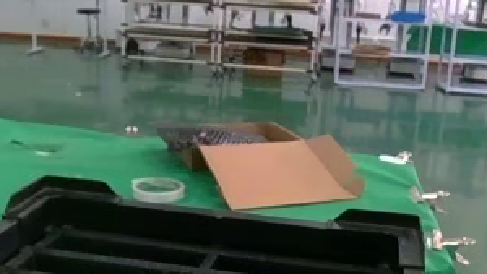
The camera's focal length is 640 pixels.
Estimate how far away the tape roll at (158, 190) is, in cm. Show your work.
Actual size ≈ 8.7 cm
Edges: (132, 190), (184, 190)
Apparent size = 184 − 132 = 52 px
Distance = focal length × actual size / apparent size = 640 × 8.7 / 52 = 107.1 cm
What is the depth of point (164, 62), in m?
6.632
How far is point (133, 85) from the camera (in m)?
5.640
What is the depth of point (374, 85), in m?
5.983
